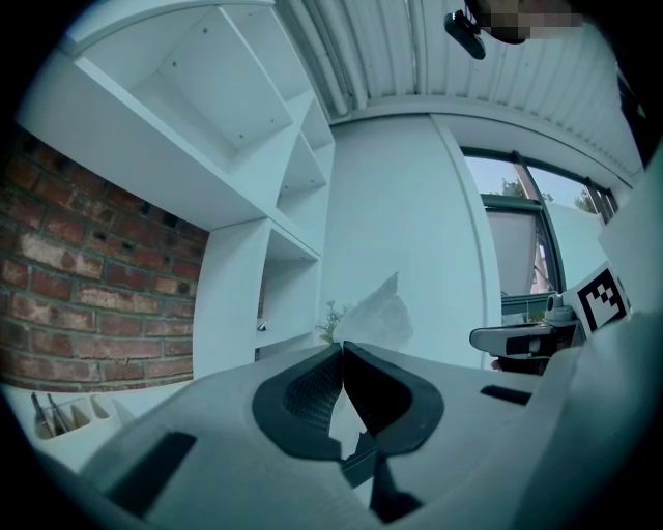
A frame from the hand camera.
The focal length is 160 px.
how far apart the surface at <238, 190> and the surface at <403, 193> 90.3 cm
Which is at a greater distance from the camera, the surface at <238, 190> or the surface at <213, 226>? The surface at <213, 226>
The surface at <356, 208> is how far from the camera? 91.8 cm
what is distance of the surface at <222, 325> to the camera 27.4 cm
How far off is the surface at <403, 193> from whoever took this picture? 84.7 cm
In this photo, does the surface at <466, 164> lie less than 40 cm from the point the shot was taken from? No
How long would a straight line from the surface at <213, 226> to the surface at <222, 325> be? 24.9 cm
